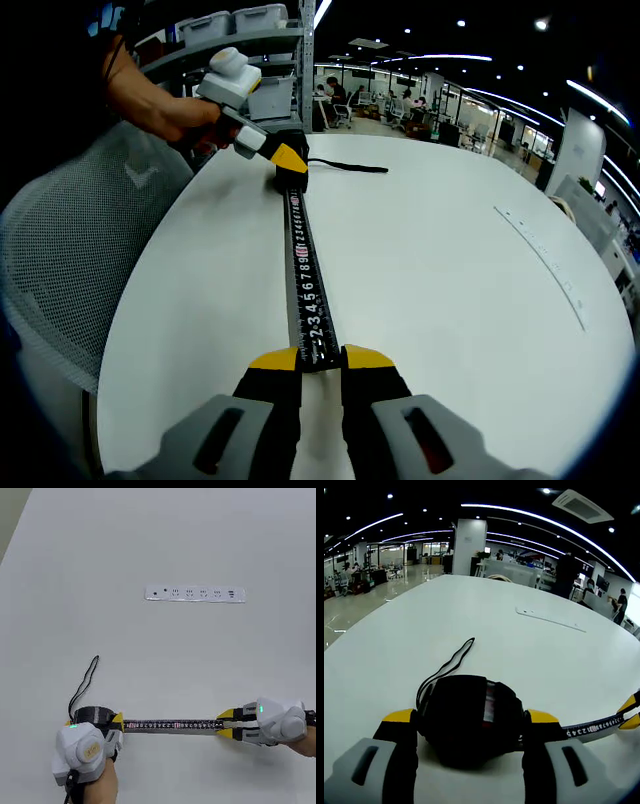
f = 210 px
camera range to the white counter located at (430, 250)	20.9 centimeters.
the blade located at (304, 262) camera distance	17.8 centimeters.
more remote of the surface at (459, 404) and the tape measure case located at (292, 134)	The tape measure case located at (292, 134).
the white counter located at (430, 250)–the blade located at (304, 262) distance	13.6 centimeters.
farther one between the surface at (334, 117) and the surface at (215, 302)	The surface at (334, 117).
